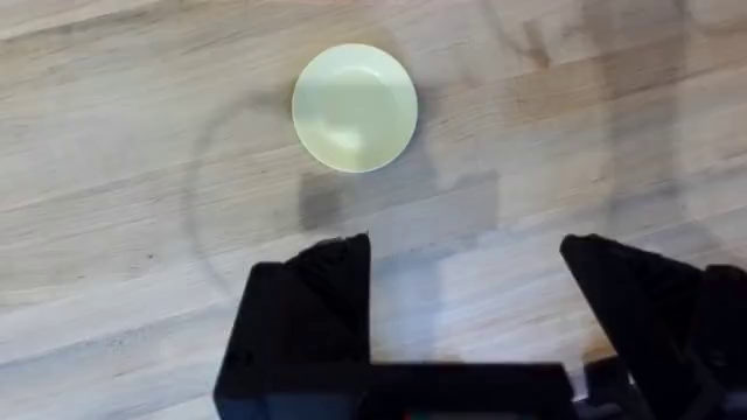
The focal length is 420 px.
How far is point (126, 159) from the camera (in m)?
0.386
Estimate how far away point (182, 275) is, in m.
0.410
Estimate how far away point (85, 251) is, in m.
0.397
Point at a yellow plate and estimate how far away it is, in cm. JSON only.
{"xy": [354, 93], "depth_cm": 39.0}
